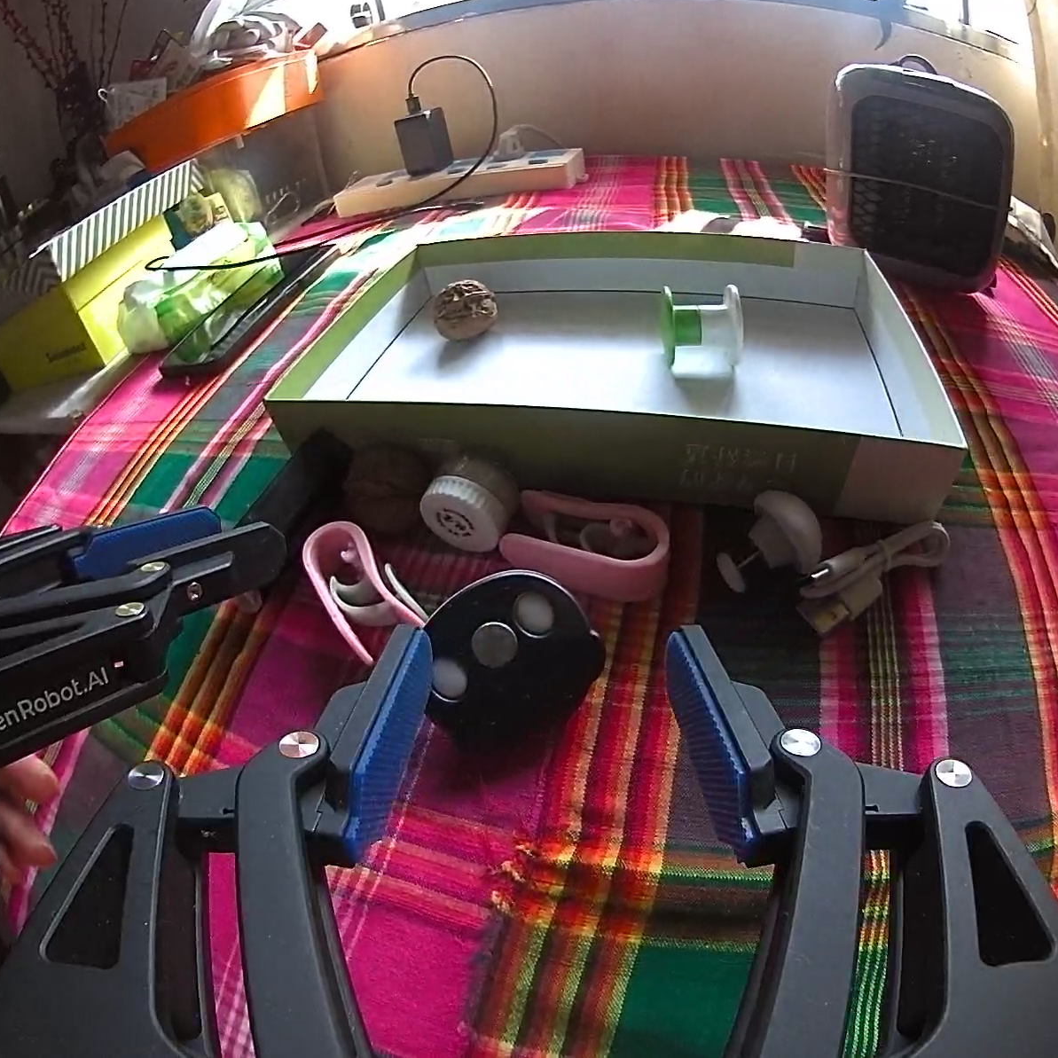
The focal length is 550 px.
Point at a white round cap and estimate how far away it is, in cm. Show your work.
Pixel: (460, 511)
Edges: (424, 492), (502, 534)
Size in the image = √((502 − 424)² + (534 − 492)²) = 89 px
True size ≈ 2.6 cm
Distance from the camera = focal length × true size / size in the image = 550 × 2.6 / 89 = 16.1 cm
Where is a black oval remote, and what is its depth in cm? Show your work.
Pixel: (520, 655)
Edges: (478, 581), (535, 730)
Size in the image = √((535 − 478)² + (730 − 581)²) = 160 px
True size ≈ 3.9 cm
Distance from the camera = focal length × true size / size in the image = 550 × 3.9 / 160 = 13.4 cm
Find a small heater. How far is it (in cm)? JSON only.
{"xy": [919, 147], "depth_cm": 19.6}
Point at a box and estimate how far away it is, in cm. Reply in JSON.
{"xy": [835, 411], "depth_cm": 18.9}
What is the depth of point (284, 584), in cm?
17.2
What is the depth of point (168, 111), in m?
0.373
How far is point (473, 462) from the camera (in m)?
0.163
